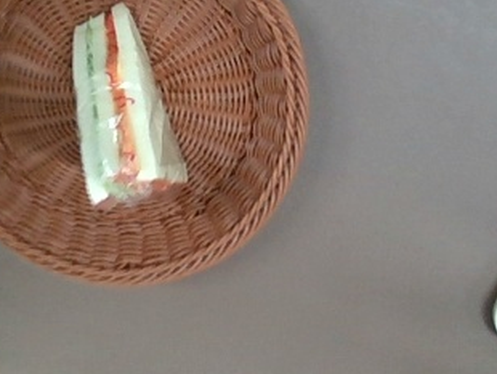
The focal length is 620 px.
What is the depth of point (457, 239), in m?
0.55
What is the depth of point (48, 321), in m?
0.58
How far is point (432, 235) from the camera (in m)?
0.55
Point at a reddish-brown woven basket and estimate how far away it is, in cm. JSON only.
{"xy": [239, 161], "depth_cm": 52.6}
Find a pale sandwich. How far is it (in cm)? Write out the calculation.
Pixel: (119, 108)
Opposite edges: (77, 119), (159, 91)
Size in pixels = √((159 − 77)² + (119 − 91)²) = 87 px
Physical size ≈ 6.2 cm
Depth = focal length × physical size ÷ size in pixels = 620 × 6.2 ÷ 87 = 44.2 cm
